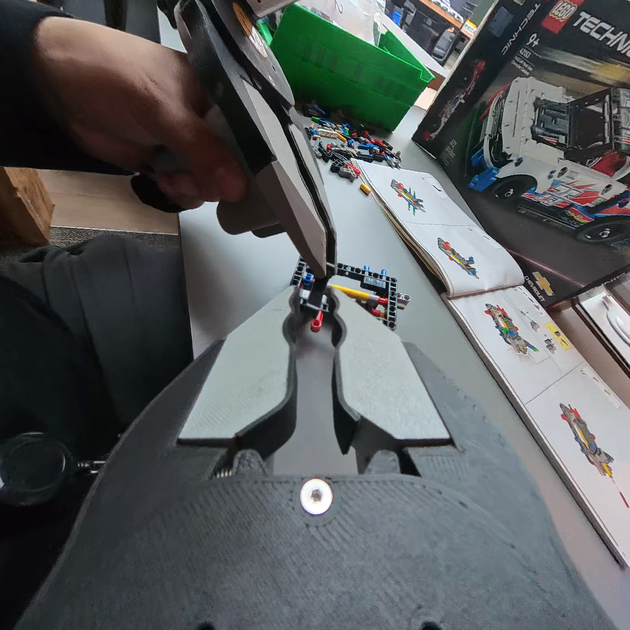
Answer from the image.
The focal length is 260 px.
**Question:** How far is the spot at pixel (572,61) from where the picture was taken?
**Answer:** 36.5 cm

**Question:** distance from camera to the spot at pixel (447,440)?
**Answer:** 6.4 cm

**Question:** Along the viewing direction, how far away is the spot at pixel (291,468)?
**Answer:** 16.3 cm

**Question:** Check if the spot at pixel (534,393) is closer to camera than the spot at pixel (438,12). (Y/N)
**Answer:** Y

**Question:** Now determine: the spot at pixel (321,286) or the spot at pixel (388,252), which is farther from the camera?
**Answer:** the spot at pixel (388,252)

**Question:** Any idea how far the spot at pixel (388,252) is from the spot at pixel (534,393)?
**Answer:** 21.8 cm

**Question:** Please estimate how far the spot at pixel (438,12) lies from the spot at pixel (321,286).
**Answer:** 351.5 cm

